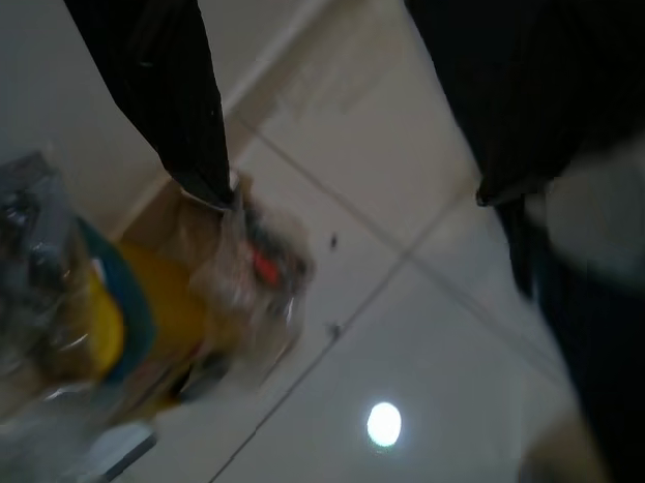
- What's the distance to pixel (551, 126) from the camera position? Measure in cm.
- Approximately 7.9 centimeters.
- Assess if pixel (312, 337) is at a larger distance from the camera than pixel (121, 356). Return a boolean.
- True
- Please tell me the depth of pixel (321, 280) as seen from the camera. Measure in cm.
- Approximately 64.7 centimeters.
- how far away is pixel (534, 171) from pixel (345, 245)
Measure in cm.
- Approximately 56.4 centimeters.
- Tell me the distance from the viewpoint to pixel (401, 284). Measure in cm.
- Approximately 61.7 centimeters.
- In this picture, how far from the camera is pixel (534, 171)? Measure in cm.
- Approximately 9.0 centimeters.
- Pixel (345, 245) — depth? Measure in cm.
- Approximately 65.3 centimeters.
